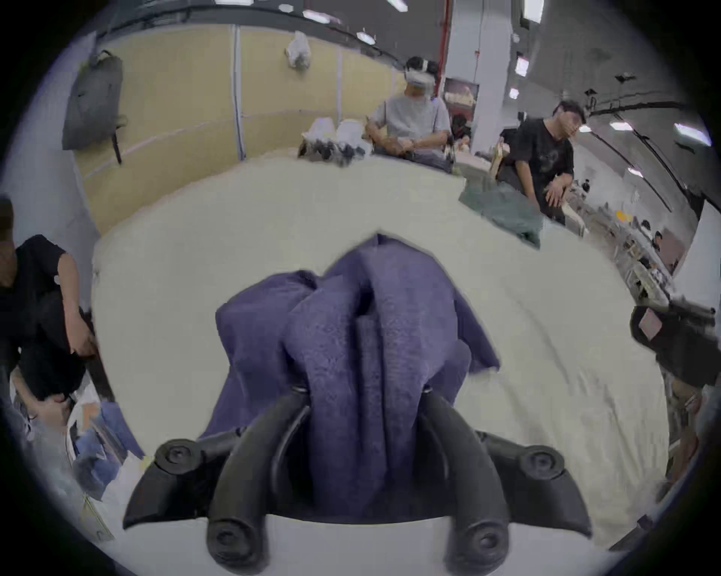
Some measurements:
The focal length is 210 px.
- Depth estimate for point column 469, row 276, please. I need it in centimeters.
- 37.4 centimeters.
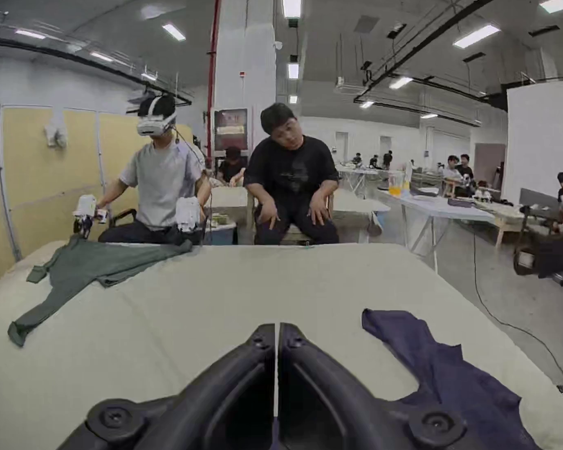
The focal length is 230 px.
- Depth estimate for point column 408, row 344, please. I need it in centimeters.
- 44.9 centimeters.
